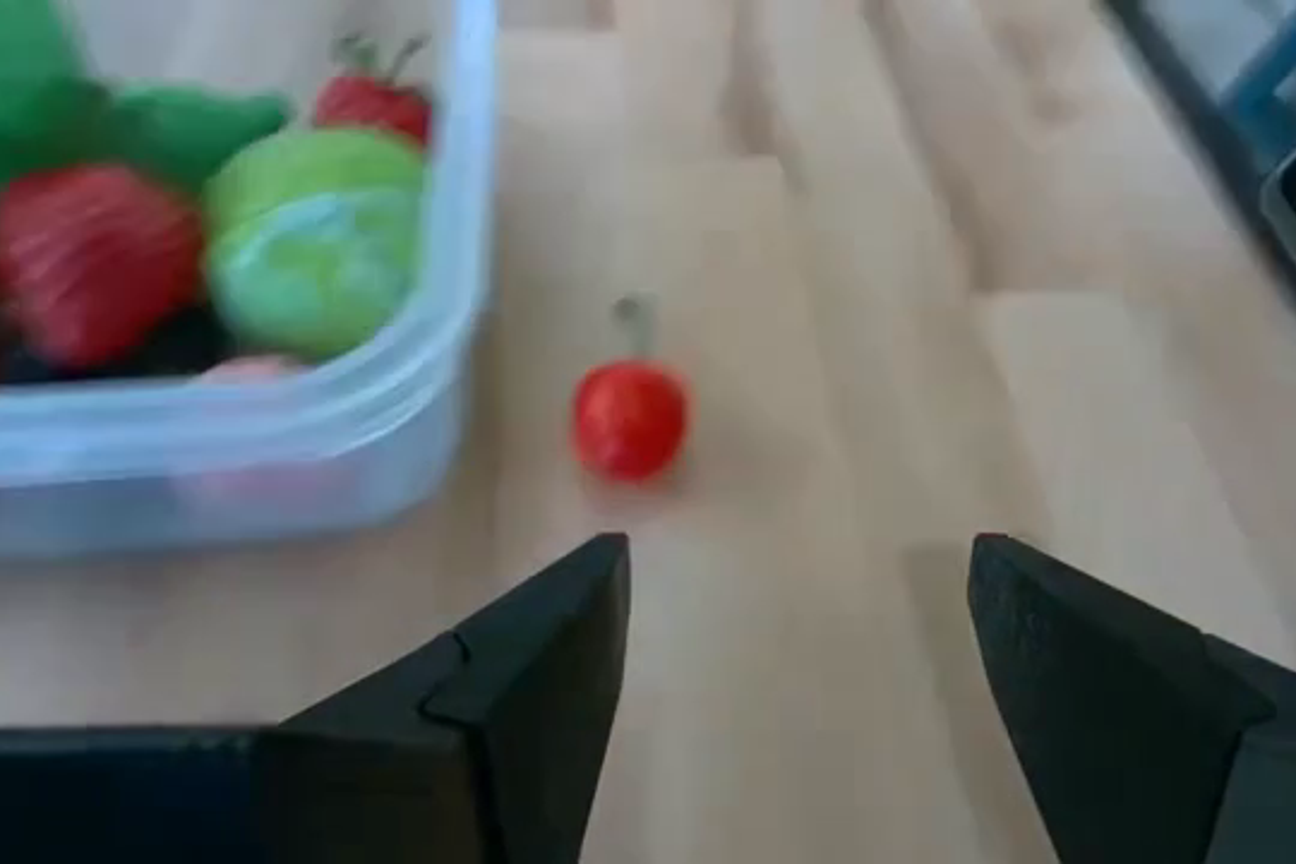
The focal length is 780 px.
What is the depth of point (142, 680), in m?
0.141
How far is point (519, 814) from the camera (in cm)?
6.5
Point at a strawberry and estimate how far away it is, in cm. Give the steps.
Position in the image: (97, 243)
Edges: (96, 166), (96, 366)
Span in pixels = 366 - 166 = 200 px
Physical span ≈ 3.9 cm
Depth = focal length × physical span / span in pixels = 780 × 3.9 / 200 = 15.2 cm
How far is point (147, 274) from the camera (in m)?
0.147
